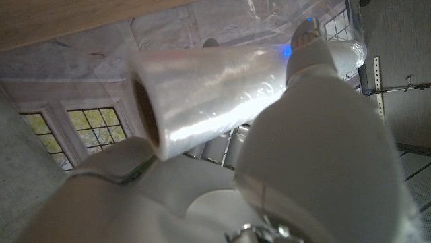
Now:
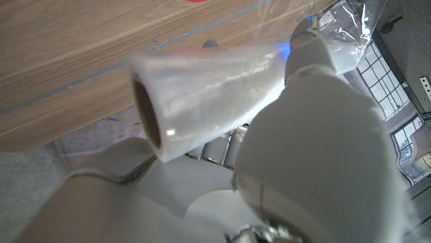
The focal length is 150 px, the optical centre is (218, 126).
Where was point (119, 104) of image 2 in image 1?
[67, 24]
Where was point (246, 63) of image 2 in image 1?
moved
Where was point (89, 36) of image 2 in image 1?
out of view
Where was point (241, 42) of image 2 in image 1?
out of view
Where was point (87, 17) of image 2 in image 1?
out of view
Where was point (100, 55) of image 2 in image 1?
out of view
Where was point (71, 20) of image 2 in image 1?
out of view
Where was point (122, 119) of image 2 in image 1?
[74, 46]
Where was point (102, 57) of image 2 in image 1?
out of view
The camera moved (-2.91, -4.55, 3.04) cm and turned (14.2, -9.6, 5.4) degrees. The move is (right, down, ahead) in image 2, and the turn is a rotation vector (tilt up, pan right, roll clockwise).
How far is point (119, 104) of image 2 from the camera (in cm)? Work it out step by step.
Match in image 1: (67, 24)
Lens distortion: small, but non-square pixels can throw off triangulation
Estimated depth ~ 60.7 cm
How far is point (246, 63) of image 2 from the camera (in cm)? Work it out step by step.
Match in image 1: it moved, so can't triangulate
Estimated depth ~ 8.9 cm
